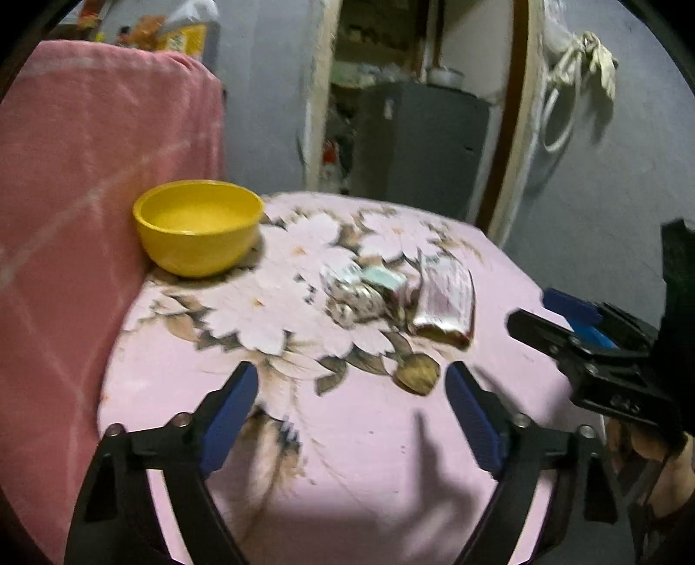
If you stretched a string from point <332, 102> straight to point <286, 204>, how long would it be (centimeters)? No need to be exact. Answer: 139
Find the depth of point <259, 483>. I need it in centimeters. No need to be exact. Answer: 11
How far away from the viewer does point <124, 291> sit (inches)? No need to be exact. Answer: 7
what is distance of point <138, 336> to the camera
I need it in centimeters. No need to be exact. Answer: 16
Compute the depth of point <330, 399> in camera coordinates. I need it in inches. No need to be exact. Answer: 6
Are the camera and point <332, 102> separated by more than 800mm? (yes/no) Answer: Yes.
